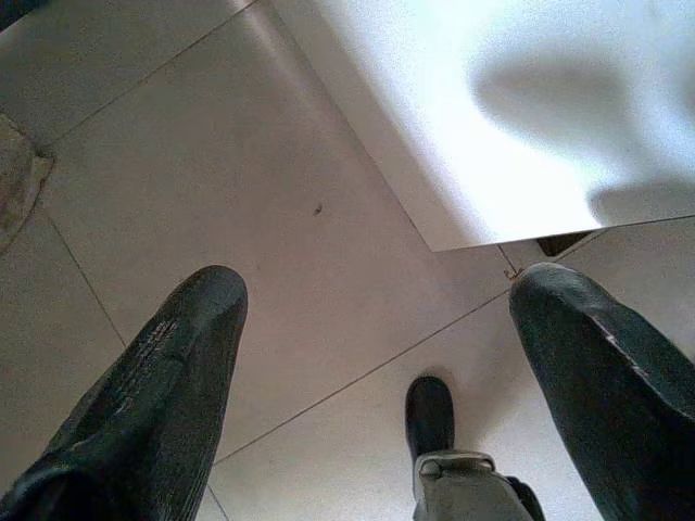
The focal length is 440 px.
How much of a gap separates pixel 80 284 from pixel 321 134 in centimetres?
44.6

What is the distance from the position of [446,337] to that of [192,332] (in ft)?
1.947

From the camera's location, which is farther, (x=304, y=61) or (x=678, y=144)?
(x=304, y=61)

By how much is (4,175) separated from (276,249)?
456 millimetres

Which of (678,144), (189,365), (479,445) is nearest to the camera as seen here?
(189,365)

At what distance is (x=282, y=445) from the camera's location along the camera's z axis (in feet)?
2.139

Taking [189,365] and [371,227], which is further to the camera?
[371,227]

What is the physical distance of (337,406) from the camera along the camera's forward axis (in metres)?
0.645

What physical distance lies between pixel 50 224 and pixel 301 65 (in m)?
0.470

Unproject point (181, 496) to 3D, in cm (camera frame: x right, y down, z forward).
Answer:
(-2.7, 3.7, 6.9)

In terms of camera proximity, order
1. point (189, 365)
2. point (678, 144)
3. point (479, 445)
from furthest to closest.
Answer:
point (479, 445) > point (678, 144) > point (189, 365)

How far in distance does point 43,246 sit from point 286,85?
463mm

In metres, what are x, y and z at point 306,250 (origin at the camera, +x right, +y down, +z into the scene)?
(-0.065, -0.014, 0.653)

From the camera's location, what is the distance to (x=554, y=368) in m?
0.085

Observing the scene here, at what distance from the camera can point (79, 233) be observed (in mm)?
696

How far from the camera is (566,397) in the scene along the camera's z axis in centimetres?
8.1

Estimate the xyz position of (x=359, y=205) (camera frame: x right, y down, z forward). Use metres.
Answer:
(0.013, -0.078, 0.646)

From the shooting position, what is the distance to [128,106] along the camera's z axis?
69.5cm

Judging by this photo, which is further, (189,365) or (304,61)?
(304,61)

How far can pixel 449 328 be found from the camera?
2.079 ft

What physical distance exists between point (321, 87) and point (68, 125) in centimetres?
41.3

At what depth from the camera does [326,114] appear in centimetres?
65.5

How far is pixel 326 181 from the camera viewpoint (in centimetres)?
65.2
